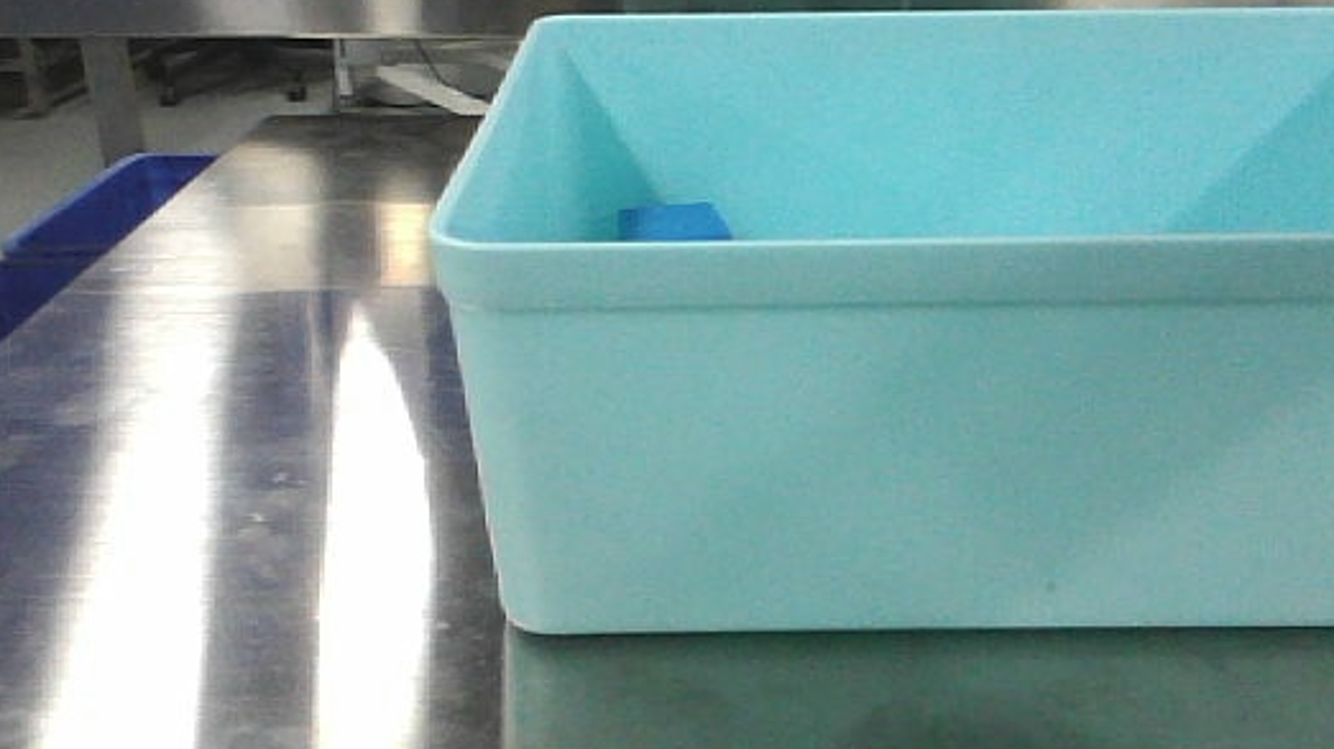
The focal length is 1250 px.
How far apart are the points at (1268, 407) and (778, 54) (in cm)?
25.1
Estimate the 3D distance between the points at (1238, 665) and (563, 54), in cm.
30.5
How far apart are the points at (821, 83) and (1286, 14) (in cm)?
17.5
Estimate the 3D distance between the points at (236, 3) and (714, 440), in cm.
53.6
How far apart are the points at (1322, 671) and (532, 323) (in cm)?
20.2
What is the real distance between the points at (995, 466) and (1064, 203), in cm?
23.8
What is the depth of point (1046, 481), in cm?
27.5
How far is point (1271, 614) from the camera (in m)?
0.290
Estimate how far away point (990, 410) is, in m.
0.267
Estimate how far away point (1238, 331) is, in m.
0.260
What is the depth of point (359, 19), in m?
0.687
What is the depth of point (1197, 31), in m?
0.469
